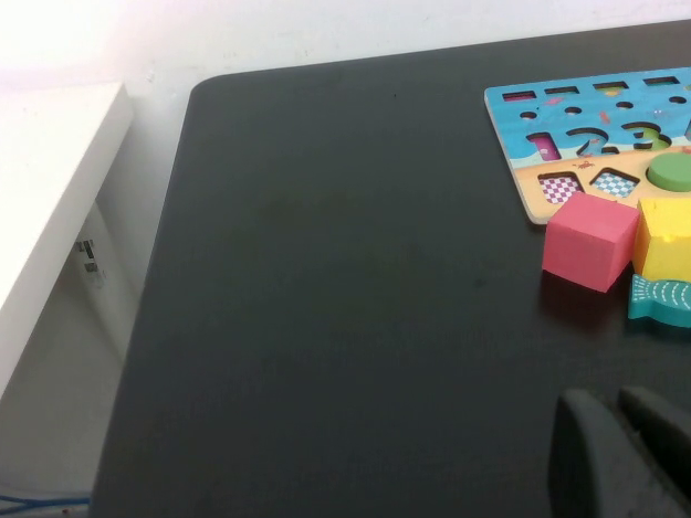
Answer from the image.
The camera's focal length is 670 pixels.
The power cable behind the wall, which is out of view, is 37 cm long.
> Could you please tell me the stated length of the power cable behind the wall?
37 cm
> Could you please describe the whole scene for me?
A dark tabletop stands against a white wall, with a white shelf-like surface to its left. On the right side of the table are a colourful shape-puzzle board, a pinkish-red cube, a yellow block and a teal fish-shaped piece. Dark gripper fingers are partly visible at the bottom right.
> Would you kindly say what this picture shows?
The picture shows a mostly empty dark table with a colourful puzzle board and a few toy blocks on its right side.
> Distance, the white shelf at (38, 185) to the point at (31, 465) in centimetres? Reply in plain English.
roughly 58.5 centimetres
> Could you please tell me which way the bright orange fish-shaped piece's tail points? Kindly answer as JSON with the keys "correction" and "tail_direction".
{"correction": "The fish-shaped piece is teal, not bright orange.", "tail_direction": "left"}
